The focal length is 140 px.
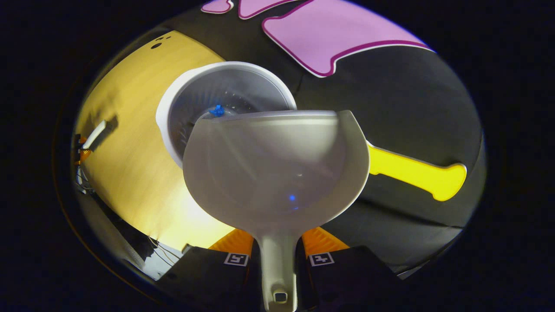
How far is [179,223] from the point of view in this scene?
0.334m

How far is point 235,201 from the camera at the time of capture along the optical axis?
0.152m

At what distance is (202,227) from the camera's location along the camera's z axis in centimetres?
36.8

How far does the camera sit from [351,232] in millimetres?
500

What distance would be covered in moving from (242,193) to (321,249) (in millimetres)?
115

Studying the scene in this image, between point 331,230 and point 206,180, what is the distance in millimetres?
673

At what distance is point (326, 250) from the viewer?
0.074 m

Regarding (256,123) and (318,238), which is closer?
(318,238)

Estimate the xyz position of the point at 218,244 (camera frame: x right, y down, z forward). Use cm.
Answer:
(-4.7, 7.6, 8.2)

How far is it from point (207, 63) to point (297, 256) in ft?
1.635

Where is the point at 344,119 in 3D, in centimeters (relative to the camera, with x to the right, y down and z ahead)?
(8.6, -5.8, 15.9)

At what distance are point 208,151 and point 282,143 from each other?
96mm

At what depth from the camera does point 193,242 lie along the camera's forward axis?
0.345 metres

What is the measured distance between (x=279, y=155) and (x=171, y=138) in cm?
15.4

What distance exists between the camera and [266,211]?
14.8cm

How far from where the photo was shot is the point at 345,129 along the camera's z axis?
0.159 meters

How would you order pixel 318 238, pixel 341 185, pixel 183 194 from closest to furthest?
1. pixel 318 238
2. pixel 341 185
3. pixel 183 194

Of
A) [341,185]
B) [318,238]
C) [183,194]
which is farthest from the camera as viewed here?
[183,194]

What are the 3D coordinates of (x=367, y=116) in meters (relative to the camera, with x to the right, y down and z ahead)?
(0.145, -0.078, 0.181)

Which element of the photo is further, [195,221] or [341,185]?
[195,221]

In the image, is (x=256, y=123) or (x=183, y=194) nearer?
(x=256, y=123)

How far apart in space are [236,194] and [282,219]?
6.6 cm

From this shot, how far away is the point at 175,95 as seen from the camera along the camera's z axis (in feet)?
0.459
